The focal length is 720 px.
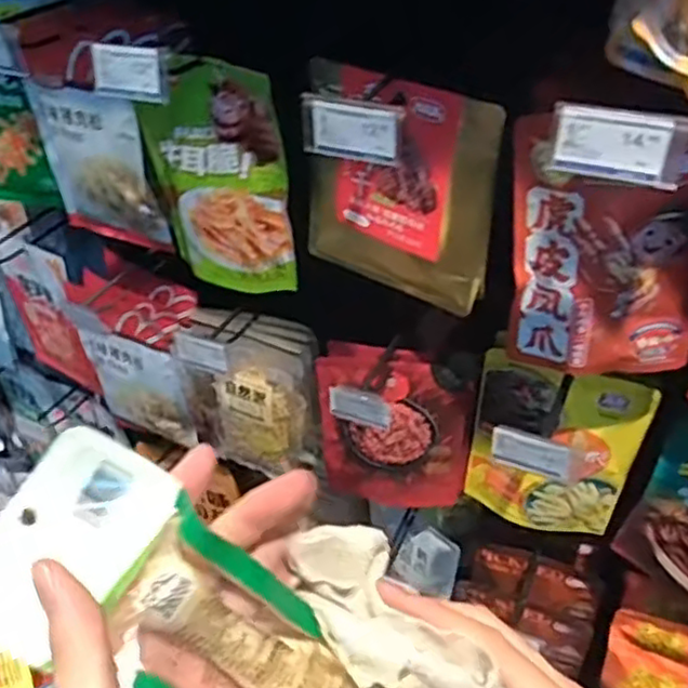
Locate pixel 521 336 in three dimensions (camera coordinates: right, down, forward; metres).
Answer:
(0.167, -0.007, 0.678)

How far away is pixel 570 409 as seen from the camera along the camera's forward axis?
2.613ft

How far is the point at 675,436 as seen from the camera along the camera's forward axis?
2.400 ft

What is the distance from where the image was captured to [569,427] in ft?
2.585

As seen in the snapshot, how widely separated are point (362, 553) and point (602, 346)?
0.420 m

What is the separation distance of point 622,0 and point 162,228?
0.542 metres

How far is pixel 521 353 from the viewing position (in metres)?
0.688

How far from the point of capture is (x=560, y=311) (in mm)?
635

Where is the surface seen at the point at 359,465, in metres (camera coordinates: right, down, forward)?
(0.019, 0.151, 0.892)

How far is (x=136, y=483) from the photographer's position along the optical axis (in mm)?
272

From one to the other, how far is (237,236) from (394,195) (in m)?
0.198

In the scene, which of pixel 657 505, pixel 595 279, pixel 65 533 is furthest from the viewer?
pixel 657 505

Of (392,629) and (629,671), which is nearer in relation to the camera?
(392,629)

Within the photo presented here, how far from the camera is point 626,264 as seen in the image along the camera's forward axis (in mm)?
595

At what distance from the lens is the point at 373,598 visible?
30.0 centimetres

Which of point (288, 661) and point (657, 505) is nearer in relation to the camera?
point (288, 661)

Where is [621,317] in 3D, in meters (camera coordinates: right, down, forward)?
(0.243, -0.023, 0.631)

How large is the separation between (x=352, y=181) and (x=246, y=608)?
0.481 metres

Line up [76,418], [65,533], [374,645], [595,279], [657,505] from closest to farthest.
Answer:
1. [65,533]
2. [374,645]
3. [595,279]
4. [657,505]
5. [76,418]

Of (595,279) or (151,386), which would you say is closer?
(595,279)

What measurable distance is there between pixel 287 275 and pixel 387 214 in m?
0.169

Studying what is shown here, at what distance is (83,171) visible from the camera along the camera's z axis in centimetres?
82.9

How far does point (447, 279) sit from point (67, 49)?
0.472 metres
